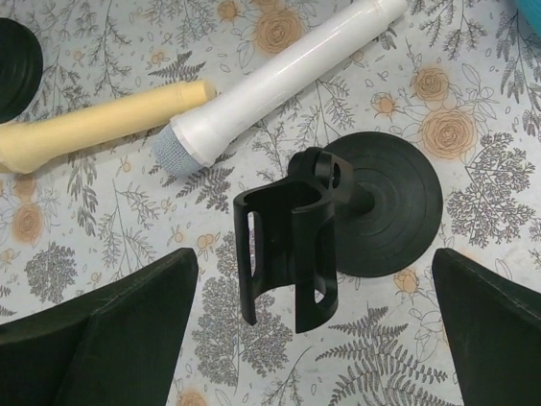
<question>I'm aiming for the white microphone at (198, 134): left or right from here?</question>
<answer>Left</answer>
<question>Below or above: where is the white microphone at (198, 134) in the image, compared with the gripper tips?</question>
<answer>Above</answer>
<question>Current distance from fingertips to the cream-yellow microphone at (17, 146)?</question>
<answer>360 millimeters</answer>
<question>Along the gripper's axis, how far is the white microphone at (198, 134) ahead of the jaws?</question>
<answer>166 millimeters</answer>
